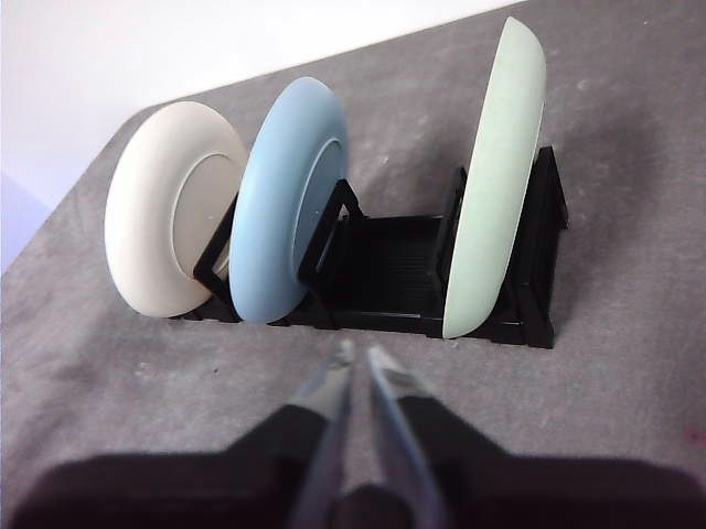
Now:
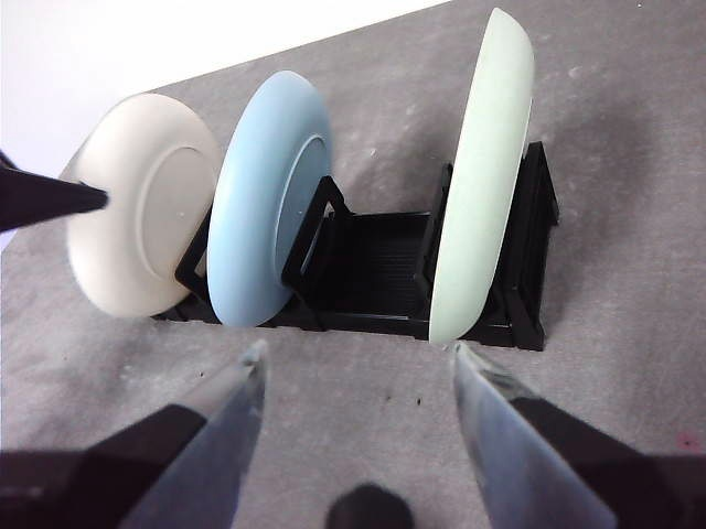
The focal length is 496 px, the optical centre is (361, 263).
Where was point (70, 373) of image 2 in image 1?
[85, 369]
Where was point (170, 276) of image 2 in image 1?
[193, 275]
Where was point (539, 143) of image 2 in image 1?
[550, 148]
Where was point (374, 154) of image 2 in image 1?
[387, 162]
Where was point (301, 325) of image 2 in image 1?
[315, 324]
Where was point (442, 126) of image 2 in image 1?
[454, 135]
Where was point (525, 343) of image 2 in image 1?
[535, 341]
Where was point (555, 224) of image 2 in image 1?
[564, 227]
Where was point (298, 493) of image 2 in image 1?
hidden
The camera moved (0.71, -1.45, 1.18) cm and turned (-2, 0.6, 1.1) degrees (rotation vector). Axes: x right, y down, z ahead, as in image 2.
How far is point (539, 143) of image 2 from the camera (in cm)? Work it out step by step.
Same point in image 1: (550, 148)
Lens distortion: small
Corrected for the turn = (550, 148) rotated by (2, -0.6, -1.1) degrees = (543, 126)
Disparity in y = 126 - 143 = -17 px
Pixels from centre = 126 - 263 = -137 px
Depth = (focal length · move down - pixels from centre · move ahead) / disparity = (496 · (-1.45) - (-137) · 1.18) / (-17) = (-719.2 - (-161.66)) / (-17) = -557.54 / (-17) = 32.8 cm
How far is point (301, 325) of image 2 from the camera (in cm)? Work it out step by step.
Same point in image 1: (315, 324)
Lens distortion: small
Corrected for the turn = (315, 324) rotated by (2, -0.6, -1.1) degrees = (311, 307)
Disparity in y = 307 - 325 = -18 px
Pixels from centre = 307 - 263 = 44 px
Depth = (focal length · move down - pixels from centre · move ahead) / disparity = (496 · (-1.45) - 44 · 1.18) / (-18) = (-719.2 - 51.92) / (-18) = -771.12 / (-18) = 42.8 cm
